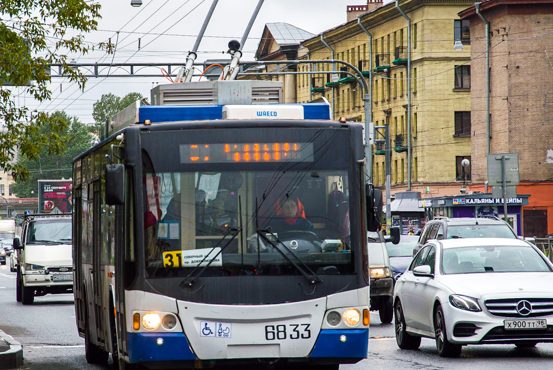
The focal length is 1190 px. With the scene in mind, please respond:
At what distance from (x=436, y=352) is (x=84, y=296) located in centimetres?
464

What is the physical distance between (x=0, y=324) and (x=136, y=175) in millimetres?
12310

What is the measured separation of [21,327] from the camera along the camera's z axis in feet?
71.3

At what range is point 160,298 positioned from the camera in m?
10.9

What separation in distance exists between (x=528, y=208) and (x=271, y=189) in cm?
5803

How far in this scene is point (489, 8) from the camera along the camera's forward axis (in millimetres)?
67937

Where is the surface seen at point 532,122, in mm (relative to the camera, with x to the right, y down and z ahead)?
(14261, -3488, 67005)

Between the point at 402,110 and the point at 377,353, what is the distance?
62.6 metres

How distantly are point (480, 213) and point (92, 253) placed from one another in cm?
5133

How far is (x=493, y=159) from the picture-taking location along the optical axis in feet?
105

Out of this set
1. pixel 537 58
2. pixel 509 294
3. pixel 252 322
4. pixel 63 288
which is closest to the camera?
pixel 252 322

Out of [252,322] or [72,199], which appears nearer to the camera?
[252,322]

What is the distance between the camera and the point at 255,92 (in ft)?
43.5

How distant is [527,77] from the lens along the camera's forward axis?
6707 centimetres

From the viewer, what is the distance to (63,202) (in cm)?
7344

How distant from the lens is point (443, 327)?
14814 millimetres

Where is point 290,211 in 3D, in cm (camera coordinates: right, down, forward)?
(13, 25, 1121)

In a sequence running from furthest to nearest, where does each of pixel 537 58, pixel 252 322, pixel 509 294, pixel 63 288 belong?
pixel 537 58 > pixel 63 288 > pixel 509 294 > pixel 252 322

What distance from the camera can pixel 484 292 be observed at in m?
14.6

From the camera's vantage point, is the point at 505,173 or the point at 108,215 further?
the point at 505,173

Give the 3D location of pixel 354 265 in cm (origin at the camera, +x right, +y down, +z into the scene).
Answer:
(74, 75, 1129)

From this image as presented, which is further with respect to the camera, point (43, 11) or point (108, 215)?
point (43, 11)

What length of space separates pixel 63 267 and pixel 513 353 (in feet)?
55.5
